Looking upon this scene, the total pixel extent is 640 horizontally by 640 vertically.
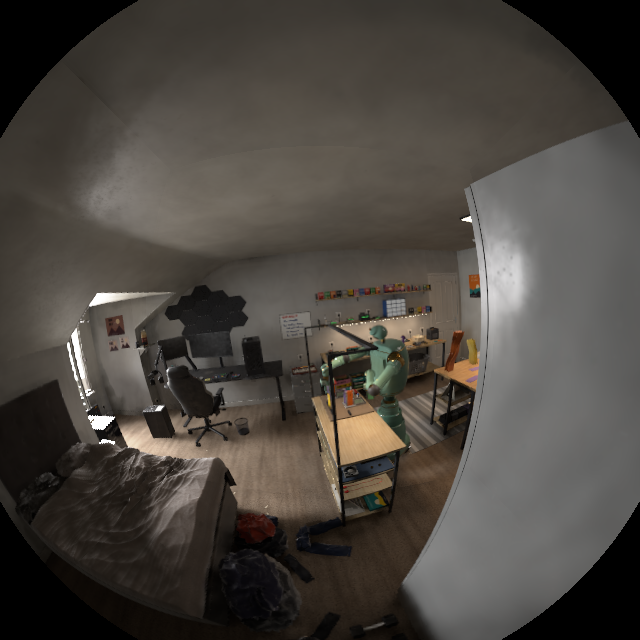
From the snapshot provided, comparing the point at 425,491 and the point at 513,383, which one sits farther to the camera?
the point at 425,491

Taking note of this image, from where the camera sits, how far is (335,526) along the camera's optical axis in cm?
123.2

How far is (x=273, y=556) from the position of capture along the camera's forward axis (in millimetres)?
934

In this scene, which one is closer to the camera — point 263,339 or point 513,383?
point 513,383

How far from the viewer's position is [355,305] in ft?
12.540

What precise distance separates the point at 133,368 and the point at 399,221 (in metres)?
4.682

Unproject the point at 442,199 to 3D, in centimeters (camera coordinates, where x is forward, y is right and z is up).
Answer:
(146.9, 102.6, 100.9)

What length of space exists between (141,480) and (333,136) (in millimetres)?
2457

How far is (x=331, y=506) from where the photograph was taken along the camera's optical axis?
147.3 cm

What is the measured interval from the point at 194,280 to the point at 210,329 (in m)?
0.857

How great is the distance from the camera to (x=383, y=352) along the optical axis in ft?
5.841

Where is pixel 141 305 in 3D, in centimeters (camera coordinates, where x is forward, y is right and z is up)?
(285.7, -297.9, 24.2)

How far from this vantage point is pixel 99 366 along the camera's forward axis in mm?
2726

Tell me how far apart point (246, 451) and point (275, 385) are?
4.799 ft

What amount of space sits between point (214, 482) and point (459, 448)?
2.452m

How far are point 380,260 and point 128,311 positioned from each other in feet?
15.102

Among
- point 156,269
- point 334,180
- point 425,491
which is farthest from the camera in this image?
point 156,269

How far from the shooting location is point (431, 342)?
3.554m

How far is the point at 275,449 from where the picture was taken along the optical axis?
2.391 metres

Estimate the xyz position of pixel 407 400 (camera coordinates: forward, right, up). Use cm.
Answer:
(323.2, 141.4, -130.1)

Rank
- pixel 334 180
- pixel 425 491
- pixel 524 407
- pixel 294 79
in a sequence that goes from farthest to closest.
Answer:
pixel 425 491 > pixel 334 180 > pixel 294 79 > pixel 524 407

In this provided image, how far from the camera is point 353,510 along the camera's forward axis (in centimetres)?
134.1
